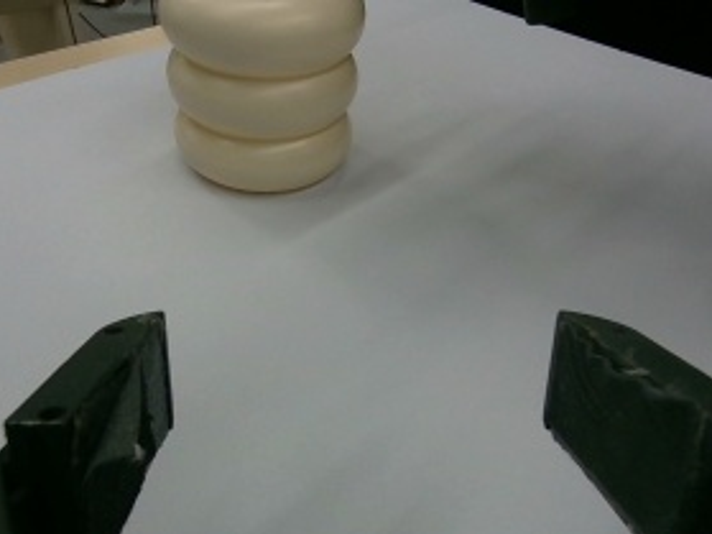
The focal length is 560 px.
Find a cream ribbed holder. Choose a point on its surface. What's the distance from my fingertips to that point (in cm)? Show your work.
Where the fingertips would meet: at (363, 344), depth ≈ 11.4 cm
Cream ribbed holder: at (261, 70), depth ≈ 25.6 cm
Forward = object depth - fingertip depth = 25.6 - 11.4 = 14.2 cm
Right of the fingertips ≈ -3.5 cm
Down from the fingertips ≈ -11.7 cm
Distance = sqrt(forward^2 + right^2 + down^2) = sqrt(14.2^2 + (-3.5)^2 + (-11.7)^2) = 18.7 cm
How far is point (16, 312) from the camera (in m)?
0.241
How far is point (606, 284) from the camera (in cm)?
27.6
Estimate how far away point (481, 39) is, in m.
0.502
